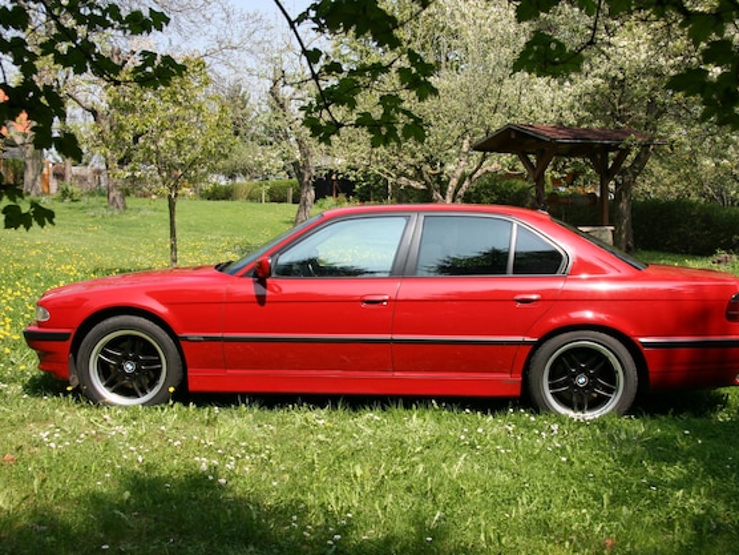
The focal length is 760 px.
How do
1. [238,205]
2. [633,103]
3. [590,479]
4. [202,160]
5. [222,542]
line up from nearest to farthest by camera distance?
1. [222,542]
2. [590,479]
3. [202,160]
4. [633,103]
5. [238,205]

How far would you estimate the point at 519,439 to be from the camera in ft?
15.0

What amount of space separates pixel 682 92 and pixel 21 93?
9.95 ft

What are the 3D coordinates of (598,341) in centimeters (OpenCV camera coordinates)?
(150, 42, 496)

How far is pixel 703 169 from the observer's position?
19002 mm

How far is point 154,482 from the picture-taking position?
395 centimetres

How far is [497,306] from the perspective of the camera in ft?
16.4

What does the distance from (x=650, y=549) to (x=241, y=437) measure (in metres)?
2.42

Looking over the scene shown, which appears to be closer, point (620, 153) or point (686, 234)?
point (620, 153)

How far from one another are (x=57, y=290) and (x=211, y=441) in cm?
181

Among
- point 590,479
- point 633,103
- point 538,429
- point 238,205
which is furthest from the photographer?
point 238,205

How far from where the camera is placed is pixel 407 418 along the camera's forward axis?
197 inches

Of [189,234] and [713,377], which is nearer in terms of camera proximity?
[713,377]

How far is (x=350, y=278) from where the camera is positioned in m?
5.17

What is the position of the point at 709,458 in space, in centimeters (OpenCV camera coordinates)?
(195, 104, 435)

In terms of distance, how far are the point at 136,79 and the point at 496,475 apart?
3366 mm

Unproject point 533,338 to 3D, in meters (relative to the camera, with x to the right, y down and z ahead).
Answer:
(1.08, 0.40, 4.98)

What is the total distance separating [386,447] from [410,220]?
166 cm

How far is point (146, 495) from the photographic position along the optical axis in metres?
3.78

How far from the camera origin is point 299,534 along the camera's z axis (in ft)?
11.2

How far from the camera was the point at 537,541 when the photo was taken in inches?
133

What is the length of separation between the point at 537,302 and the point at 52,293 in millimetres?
3407

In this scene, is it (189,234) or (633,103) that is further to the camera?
(189,234)
